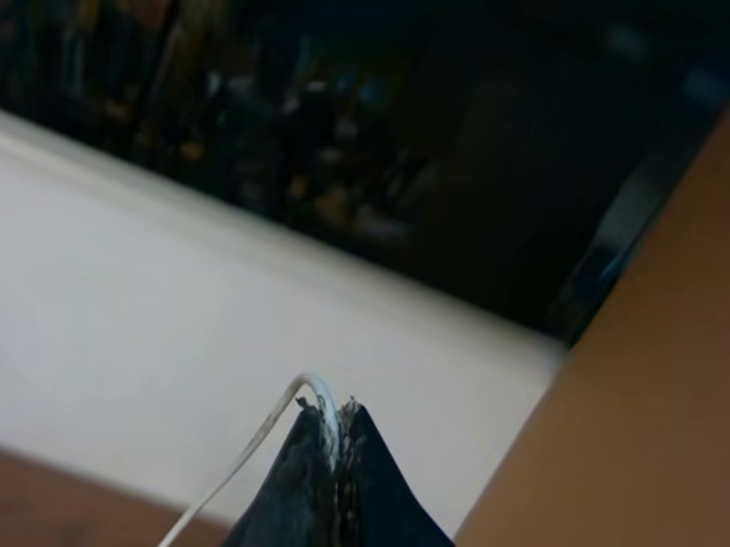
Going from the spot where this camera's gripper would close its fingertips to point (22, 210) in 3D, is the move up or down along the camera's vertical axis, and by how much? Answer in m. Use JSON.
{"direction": "up", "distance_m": 0.100}

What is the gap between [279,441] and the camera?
599mm

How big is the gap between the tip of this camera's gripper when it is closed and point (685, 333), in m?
0.467

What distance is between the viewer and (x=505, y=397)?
0.606 m

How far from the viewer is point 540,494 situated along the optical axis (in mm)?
555

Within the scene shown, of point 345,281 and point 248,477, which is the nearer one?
point 345,281

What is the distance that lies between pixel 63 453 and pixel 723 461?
671mm

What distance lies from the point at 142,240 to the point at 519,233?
1.675 feet

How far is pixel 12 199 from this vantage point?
1.553 feet

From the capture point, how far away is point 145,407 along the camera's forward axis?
1.858 feet

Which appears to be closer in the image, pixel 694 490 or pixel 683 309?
pixel 694 490

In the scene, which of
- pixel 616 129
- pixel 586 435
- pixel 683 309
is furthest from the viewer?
pixel 616 129

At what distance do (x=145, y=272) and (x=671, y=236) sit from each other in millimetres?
541

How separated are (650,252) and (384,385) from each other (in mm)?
315

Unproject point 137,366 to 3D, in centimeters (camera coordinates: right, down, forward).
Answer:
(-26.3, 10.8, 54.8)

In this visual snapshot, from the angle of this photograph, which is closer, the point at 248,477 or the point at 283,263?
the point at 283,263

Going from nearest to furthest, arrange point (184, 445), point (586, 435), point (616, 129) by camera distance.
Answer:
point (586, 435), point (184, 445), point (616, 129)

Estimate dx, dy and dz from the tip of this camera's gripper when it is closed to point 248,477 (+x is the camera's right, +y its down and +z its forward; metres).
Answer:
(-0.139, 0.225, 0.519)

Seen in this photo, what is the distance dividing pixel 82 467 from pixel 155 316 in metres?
0.234

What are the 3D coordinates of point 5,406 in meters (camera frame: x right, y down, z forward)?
(-0.426, 0.158, 0.546)

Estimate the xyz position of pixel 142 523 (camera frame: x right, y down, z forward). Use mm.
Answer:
(-270, 303, 573)

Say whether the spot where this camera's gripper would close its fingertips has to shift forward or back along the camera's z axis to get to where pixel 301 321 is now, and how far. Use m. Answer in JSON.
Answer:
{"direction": "forward", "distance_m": 0.455}

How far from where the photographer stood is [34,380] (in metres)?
0.540

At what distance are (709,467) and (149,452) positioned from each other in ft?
1.854

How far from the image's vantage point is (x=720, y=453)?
0.397 metres

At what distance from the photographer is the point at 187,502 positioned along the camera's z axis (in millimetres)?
618

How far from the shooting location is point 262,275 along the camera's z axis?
1.732 ft
